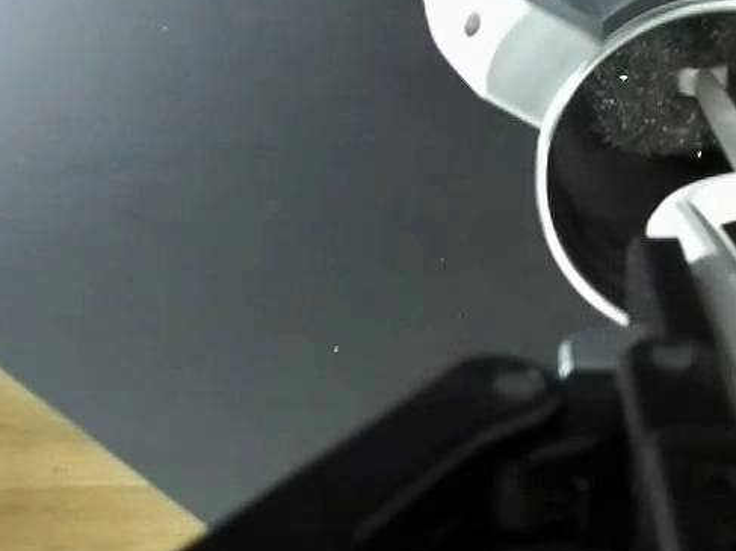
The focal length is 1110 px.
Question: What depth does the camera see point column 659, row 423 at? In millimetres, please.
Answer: About 111 mm.

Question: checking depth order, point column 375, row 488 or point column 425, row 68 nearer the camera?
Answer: Point column 375, row 488.

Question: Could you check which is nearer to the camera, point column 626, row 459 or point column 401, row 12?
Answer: Point column 626, row 459.

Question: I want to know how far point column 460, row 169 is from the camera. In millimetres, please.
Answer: About 498 mm.

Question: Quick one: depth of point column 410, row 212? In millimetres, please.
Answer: About 511 mm.

